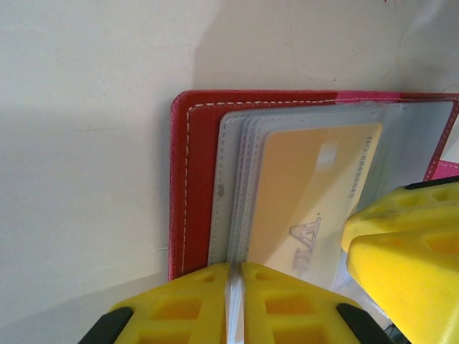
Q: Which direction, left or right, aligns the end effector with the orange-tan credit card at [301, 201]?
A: right
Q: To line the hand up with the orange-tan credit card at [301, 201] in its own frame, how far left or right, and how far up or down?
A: right: 0.023 m, then up: 0.020 m
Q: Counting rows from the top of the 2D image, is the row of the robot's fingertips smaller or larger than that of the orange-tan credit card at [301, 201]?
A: larger
